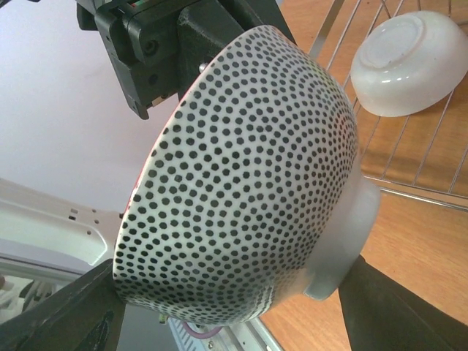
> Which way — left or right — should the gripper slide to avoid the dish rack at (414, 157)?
Left
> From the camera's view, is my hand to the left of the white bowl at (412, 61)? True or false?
True
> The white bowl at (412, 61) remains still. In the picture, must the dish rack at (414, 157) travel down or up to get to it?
Up
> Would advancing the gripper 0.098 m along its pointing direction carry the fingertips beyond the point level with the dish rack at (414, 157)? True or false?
False
